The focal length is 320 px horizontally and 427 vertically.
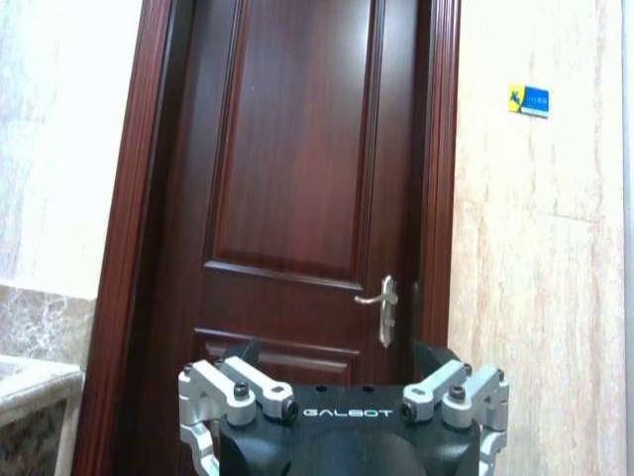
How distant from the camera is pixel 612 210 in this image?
2.922 feet

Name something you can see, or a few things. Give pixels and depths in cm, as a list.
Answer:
- small blue sign (527, 101): 90.2 cm

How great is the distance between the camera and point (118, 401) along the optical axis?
717mm

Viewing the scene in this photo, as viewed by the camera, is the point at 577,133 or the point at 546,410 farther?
the point at 577,133

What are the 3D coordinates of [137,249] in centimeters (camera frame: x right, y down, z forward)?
(-43.4, 1.2, 74.8)

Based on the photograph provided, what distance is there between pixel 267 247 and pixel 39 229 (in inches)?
21.96

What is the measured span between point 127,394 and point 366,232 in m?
0.671

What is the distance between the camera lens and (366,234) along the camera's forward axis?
0.919 m

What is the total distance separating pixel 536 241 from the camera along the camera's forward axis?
0.861m

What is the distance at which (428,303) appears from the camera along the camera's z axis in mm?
802

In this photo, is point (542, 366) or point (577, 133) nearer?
point (542, 366)

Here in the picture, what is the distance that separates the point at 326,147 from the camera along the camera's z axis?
0.932 meters

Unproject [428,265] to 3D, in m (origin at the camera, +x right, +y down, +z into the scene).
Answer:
(0.269, 0.043, 0.815)

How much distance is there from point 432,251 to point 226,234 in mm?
546

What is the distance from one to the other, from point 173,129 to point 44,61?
0.339 metres

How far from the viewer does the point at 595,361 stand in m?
0.842

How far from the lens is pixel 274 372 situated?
0.859 metres
